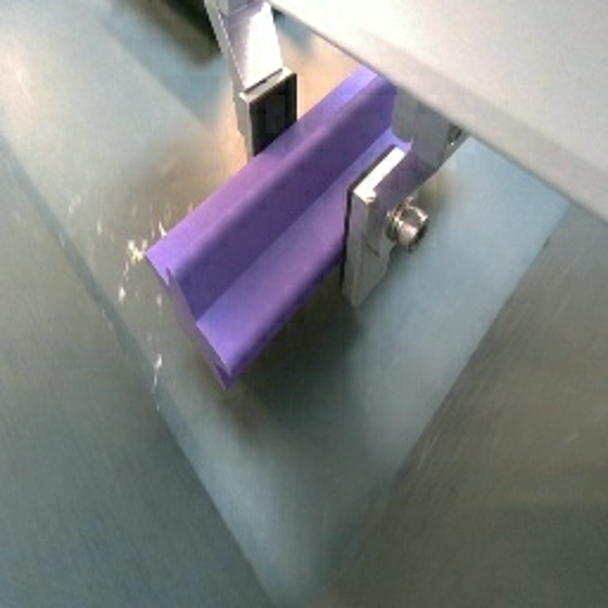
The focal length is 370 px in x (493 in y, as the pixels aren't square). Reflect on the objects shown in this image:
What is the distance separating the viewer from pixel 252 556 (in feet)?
0.403

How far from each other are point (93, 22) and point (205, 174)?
15.0 cm

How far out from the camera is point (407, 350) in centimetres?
15.4

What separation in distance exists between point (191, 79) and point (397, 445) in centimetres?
20.2

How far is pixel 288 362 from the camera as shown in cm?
15.2

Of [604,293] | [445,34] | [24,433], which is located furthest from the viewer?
[604,293]

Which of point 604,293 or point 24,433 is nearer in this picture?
point 24,433

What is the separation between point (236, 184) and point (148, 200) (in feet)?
0.272

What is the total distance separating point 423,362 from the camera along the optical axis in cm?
15.2

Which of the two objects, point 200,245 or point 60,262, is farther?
point 60,262

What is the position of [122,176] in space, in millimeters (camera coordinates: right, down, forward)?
(-93, -51, 196)

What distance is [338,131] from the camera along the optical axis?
0.140 meters

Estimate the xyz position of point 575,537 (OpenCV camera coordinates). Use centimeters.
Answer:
(6.1, 3.8, 8.0)

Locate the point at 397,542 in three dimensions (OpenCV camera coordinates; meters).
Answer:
(0.029, 0.052, 0.107)

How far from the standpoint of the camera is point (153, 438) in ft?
0.402

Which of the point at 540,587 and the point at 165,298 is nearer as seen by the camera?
the point at 540,587

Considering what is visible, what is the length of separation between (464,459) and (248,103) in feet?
0.374

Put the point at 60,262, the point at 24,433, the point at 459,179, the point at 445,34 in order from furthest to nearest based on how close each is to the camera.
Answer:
the point at 459,179
the point at 60,262
the point at 24,433
the point at 445,34

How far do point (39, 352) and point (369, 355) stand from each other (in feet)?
0.391

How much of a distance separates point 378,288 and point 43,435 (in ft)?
0.426

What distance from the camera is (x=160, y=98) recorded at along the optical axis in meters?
0.224

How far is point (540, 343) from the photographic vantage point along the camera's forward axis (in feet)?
0.419

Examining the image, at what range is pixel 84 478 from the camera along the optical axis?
102 mm
